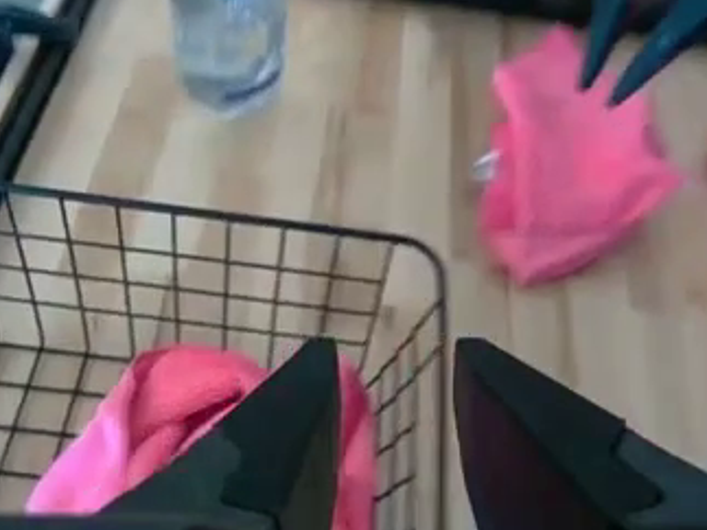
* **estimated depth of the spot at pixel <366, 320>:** 47.8 cm
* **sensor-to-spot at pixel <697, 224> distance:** 56.9 cm
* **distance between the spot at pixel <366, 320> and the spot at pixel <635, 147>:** 25.4 cm
